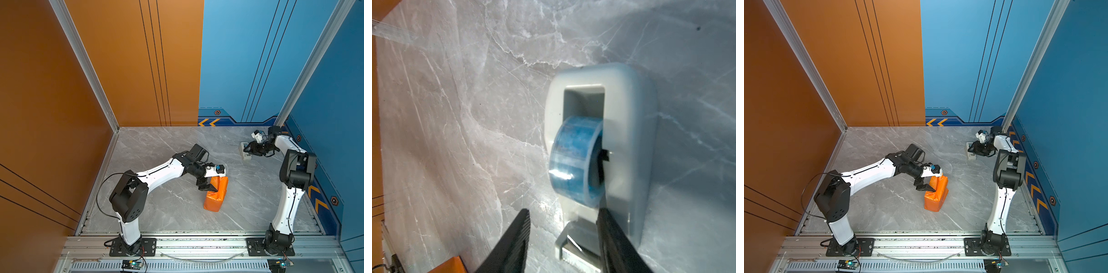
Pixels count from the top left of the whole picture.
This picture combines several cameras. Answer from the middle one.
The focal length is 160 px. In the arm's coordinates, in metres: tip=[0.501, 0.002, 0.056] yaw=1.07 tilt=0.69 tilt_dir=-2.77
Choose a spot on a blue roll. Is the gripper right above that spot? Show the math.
Blue roll: pixel (574, 159)
Spot straight below the gripper: (574, 208)
Offset right in the picture ≈ 0.013 m
Offset up in the picture ≈ 0.037 m
Picture right, in the arm's axes = (cos(yaw), sin(yaw)) = (cos(1.07), sin(1.07)) = (0.480, 0.877)
Picture up, in the arm's axes = (-sin(yaw), cos(yaw)) = (-0.877, 0.480)
Move = offset right × picture right + offset up × picture up = 0.013 × (0.480, 0.877) + 0.037 × (-0.877, 0.480) = (-0.026, 0.029) m
Goal = tip + move = (0.501, 0.002) + (-0.026, 0.029) = (0.475, 0.031) m
Length of the move = √((-0.026)² + 0.029²) = 0.039 m
Lined up (within 0.02 m)? 0.039 ≥ 0.02, so no
